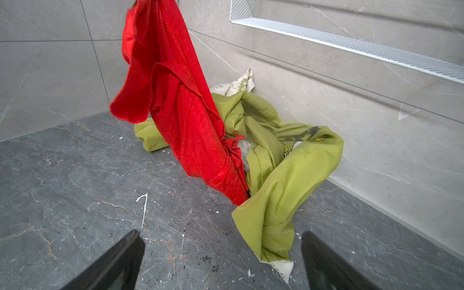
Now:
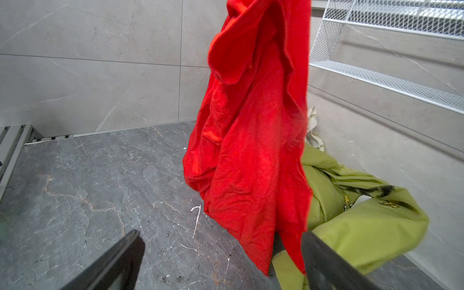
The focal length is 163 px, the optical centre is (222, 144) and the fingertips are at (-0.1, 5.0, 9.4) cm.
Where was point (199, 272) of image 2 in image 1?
[152, 258]
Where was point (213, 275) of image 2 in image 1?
[169, 255]
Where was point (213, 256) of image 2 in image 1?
[166, 238]
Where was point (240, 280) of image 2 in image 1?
[196, 249]
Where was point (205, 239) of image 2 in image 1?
[156, 225]
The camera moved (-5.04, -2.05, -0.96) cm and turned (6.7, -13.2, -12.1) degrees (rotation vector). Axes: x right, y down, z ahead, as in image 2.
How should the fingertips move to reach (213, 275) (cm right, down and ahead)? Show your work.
Same point in image 1: (169, 255)
Lens distortion: small
Without the rotation = (169, 255) rotated by (-6.7, 13.2, 12.1) degrees = (181, 266)
Disparity in x = 181 − 213 = -32 px
Pixels from centre = 181 − 222 = -41 px
Depth = (focal length × move right − pixels from centre × move ahead) ÷ disparity = (163 × (-5.04) − (-41) × (-0.96)) ÷ (-32) = (-821.52 − 39.36) ÷ (-32) = -860.88 ÷ (-32) = 26.9 cm
Right of the camera ≈ -1.4 cm
Down from the camera ≈ 20.3 cm
Offset = (right, down, depth) − fingertips = (-1.4, 20.3, 26.9) − (-0.1, 5.0, 9.4) = (-1.3, 15.3, 17.5) cm
If I closed now, would that point be between the fingertips? no
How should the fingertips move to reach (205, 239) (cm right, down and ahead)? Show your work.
Same point in image 1: (156, 225)
Lens distortion: small
Without the rotation = (156, 225) rotated by (-6.7, 13.2, 12.1) degrees = (177, 231)
Disparity in x = 177 − 205 = -28 px
Pixels from centre = 177 − 222 = -45 px
Depth = (focal length × move right − pixels from centre × move ahead) ÷ disparity = (163 × (-5.04) − (-45) × (-0.96)) ÷ (-28) = (-821.52 − 43.2) ÷ (-28) = -864.72 ÷ (-28) = 30.9 cm
Right of the camera ≈ -3.2 cm
Down from the camera ≈ 17.0 cm
Offset = (right, down, depth) − fingertips = (-3.2, 17.0, 30.9) − (-0.1, 5.0, 9.4) = (-3.1, 12.0, 21.5) cm
If I closed now, would that point be between the fingertips? no
